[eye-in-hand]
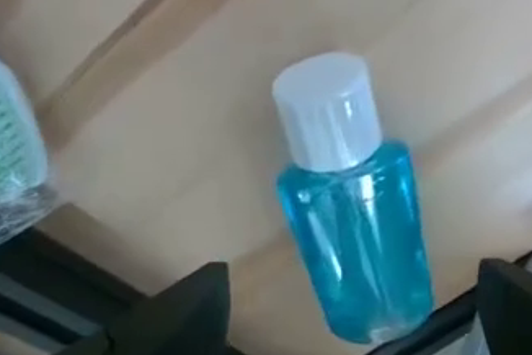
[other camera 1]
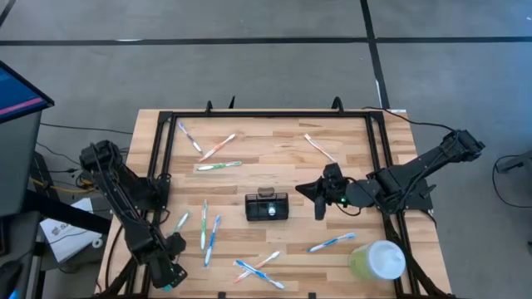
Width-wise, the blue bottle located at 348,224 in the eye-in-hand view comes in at 3.5 centimeters.
